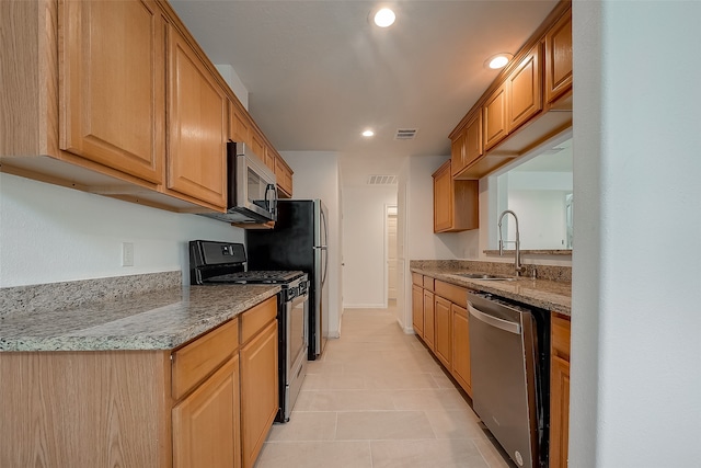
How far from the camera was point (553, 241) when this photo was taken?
2570 mm

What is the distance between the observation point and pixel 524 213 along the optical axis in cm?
293

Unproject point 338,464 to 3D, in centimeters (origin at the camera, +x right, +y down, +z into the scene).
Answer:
(-6, 123, 167)

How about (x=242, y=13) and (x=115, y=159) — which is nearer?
(x=115, y=159)

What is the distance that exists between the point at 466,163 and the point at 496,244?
89 centimetres

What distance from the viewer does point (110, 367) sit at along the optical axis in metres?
0.81

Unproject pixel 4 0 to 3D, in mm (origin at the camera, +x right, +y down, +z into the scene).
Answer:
(-881, -595, 797)

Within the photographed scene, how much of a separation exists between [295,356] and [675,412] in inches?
79.3

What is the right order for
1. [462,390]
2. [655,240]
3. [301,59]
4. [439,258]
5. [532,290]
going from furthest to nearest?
[439,258]
[462,390]
[301,59]
[532,290]
[655,240]

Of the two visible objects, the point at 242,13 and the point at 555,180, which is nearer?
the point at 242,13

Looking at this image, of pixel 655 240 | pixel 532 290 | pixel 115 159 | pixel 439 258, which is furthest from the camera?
pixel 439 258

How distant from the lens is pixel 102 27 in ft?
3.13

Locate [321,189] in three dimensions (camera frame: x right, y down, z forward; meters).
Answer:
(-0.38, -0.58, 4.06)

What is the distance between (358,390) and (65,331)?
7.03ft

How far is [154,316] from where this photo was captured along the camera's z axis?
104 cm

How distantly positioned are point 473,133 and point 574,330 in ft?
7.61

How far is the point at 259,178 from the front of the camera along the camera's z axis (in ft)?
7.43

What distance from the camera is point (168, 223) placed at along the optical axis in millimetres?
1885

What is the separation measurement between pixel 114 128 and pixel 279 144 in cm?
291

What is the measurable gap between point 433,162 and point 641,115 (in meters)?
3.68

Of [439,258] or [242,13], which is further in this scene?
[439,258]

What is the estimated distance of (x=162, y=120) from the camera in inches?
50.6

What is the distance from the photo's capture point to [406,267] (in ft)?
14.2
